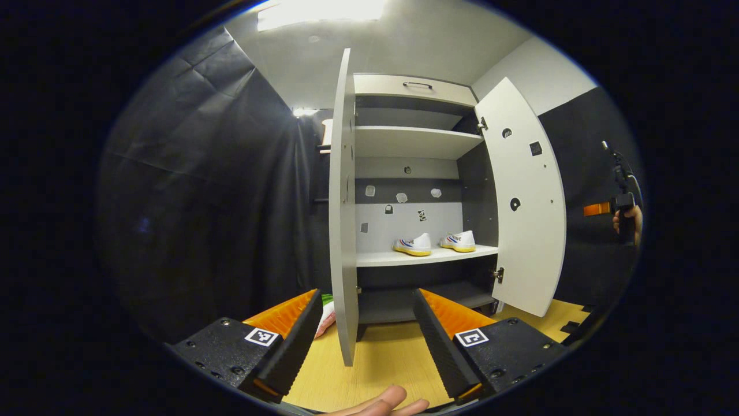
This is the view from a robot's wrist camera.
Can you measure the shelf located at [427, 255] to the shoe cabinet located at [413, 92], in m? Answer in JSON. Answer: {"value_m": 0.615}
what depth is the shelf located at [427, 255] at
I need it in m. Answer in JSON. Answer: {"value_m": 0.504}
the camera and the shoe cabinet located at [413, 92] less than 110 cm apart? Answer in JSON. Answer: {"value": true}
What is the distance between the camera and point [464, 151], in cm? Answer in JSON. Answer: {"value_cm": 64.5}
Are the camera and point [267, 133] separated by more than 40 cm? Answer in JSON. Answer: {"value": true}
